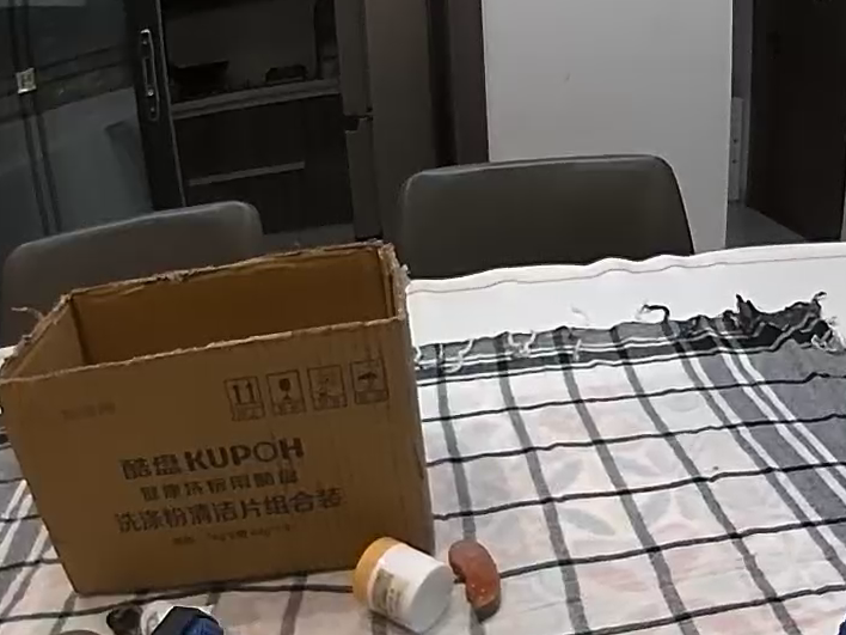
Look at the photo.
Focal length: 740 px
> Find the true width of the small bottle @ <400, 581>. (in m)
That'd be about 0.053 m.
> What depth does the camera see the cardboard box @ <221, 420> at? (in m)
Estimated at 0.346 m.
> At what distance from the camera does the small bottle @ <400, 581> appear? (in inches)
Approximately 14.1 in.
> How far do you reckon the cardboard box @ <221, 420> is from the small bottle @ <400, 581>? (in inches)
4.8 in
